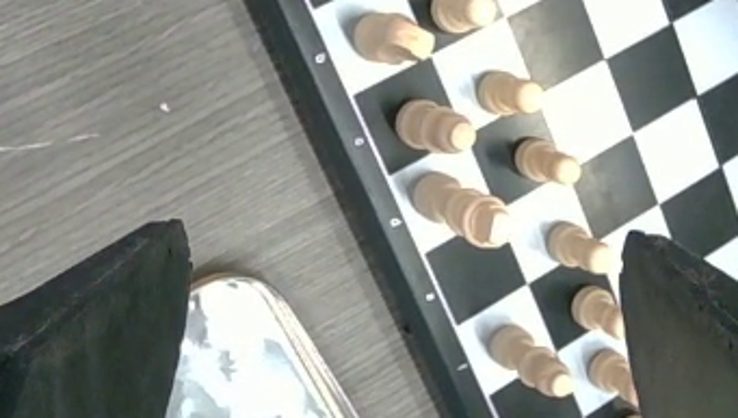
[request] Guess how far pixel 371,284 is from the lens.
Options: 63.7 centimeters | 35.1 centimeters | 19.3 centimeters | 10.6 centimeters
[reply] 35.1 centimeters
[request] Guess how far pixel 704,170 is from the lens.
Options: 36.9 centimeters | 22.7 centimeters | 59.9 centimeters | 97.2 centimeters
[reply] 36.9 centimeters
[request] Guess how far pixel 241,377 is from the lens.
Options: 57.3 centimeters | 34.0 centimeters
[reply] 34.0 centimeters
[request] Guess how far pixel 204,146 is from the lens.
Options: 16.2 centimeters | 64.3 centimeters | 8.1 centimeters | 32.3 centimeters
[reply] 32.3 centimeters
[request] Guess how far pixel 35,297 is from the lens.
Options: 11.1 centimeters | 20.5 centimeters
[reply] 11.1 centimeters
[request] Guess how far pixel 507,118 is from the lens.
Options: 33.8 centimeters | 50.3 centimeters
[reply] 33.8 centimeters
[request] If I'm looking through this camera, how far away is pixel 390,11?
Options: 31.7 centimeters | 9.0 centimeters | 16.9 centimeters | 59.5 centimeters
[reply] 31.7 centimeters
